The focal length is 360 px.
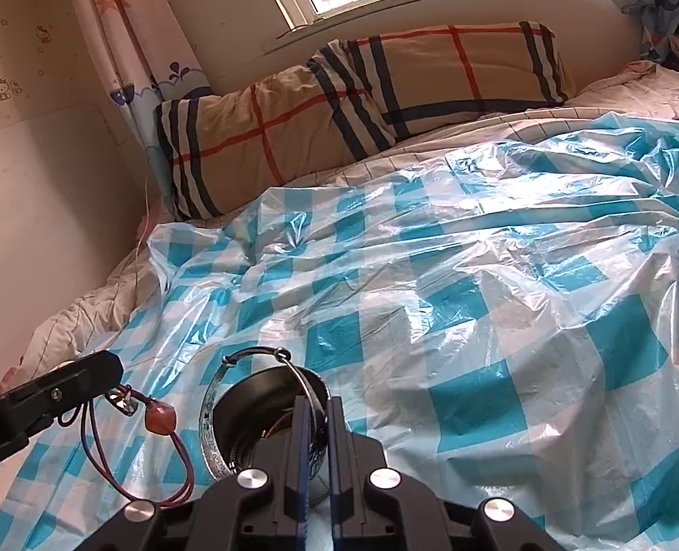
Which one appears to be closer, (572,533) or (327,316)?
(572,533)

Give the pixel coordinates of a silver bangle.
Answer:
[208,426]

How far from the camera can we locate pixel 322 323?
34.9 cm

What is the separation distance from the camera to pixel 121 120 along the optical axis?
109.4cm

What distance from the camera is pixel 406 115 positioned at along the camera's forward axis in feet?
2.83

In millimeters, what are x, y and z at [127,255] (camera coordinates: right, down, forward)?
(-652, -78, 988)

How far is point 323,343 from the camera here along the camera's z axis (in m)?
0.33

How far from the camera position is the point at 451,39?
0.79 meters

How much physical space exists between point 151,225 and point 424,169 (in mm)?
777

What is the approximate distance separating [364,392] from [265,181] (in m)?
0.76

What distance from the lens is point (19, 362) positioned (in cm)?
48.2

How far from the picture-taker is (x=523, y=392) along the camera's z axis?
0.613ft

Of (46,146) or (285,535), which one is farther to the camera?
(46,146)

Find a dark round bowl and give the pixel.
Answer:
(258,397)

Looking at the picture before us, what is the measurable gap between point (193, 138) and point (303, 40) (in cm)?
44.2

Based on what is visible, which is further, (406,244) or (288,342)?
(406,244)

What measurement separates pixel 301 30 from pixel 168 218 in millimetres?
701

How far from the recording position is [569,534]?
0.12 m

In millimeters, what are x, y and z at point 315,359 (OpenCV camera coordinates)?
(-22, 75, 320)

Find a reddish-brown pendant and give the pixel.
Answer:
(161, 417)
